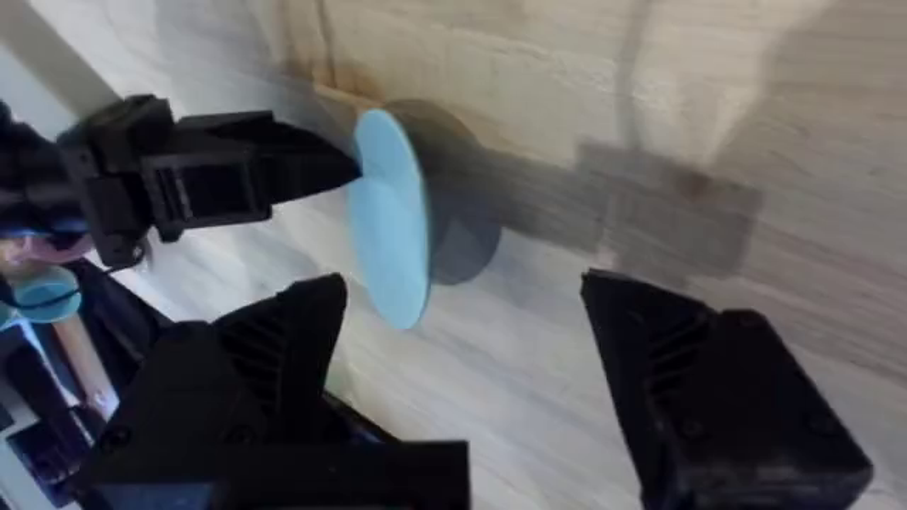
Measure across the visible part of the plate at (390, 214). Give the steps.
True size ≈ 11.2 cm
Edge pixels: (380, 110), (397, 327)
Apparent size = √((397 - 380)² + (327 - 110)²) = 218 px
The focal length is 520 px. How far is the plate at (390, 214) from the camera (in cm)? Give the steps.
Distance from the camera = focal length · true size / apparent size = 520 · 11.2 / 218 = 26.7 cm
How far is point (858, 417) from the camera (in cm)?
20.5
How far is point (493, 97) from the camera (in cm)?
23.5
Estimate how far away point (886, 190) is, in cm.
16.7
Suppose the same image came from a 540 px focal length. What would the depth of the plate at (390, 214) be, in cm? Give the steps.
Distance from the camera = focal length · true size / apparent size = 540 · 11.2 / 218 = 27.7 cm
